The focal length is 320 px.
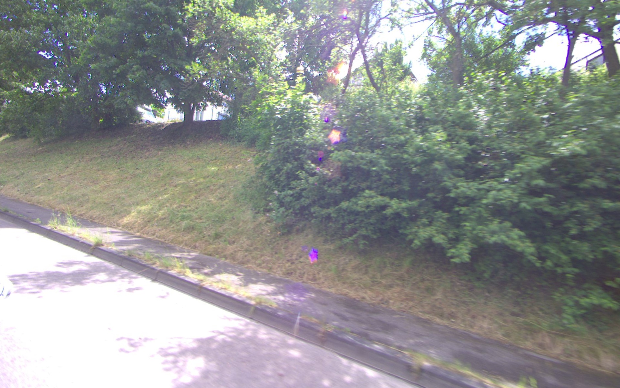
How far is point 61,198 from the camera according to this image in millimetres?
11008

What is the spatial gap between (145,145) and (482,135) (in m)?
17.2

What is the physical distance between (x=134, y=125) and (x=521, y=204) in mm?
25744

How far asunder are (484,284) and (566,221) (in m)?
1.82

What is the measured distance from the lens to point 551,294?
437 cm

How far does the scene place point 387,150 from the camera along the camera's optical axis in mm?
5432

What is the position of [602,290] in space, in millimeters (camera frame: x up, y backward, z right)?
(-1111, -4177, 3819)

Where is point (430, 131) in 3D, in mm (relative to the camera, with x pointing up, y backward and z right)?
(1032, -4825, 1799)

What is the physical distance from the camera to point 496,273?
4.69 meters

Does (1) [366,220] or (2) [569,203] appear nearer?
(2) [569,203]

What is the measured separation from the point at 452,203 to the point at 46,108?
29414 millimetres

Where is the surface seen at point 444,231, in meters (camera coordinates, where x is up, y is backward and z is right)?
(-0.41, -4.68, 1.96)

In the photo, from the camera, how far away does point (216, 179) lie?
406 inches

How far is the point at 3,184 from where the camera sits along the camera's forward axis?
1423cm

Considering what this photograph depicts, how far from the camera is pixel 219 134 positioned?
56.2 ft

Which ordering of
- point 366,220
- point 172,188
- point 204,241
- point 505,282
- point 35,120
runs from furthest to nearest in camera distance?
point 35,120
point 172,188
point 204,241
point 366,220
point 505,282

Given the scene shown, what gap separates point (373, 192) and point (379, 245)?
99 centimetres

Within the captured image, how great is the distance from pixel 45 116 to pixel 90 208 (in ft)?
65.5

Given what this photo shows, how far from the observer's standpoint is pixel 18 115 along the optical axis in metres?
19.7

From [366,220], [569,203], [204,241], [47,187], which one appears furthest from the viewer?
[47,187]

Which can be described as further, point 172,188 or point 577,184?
point 172,188

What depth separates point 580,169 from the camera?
13.4 feet

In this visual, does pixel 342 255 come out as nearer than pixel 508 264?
No
